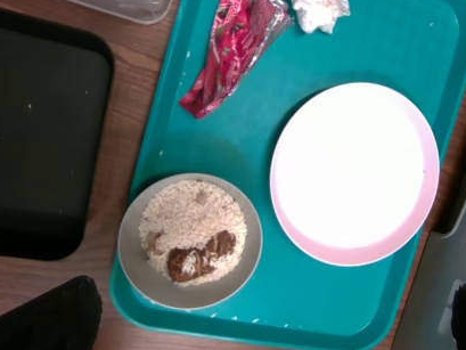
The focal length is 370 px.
(1) Is the white tissue closest to the right or left edge of the photo?
Options: right | left
Solution: right
(2) Which vertical rule-of-thirds line is the white tissue nearer to: left or right?
Options: right | left
Solution: right
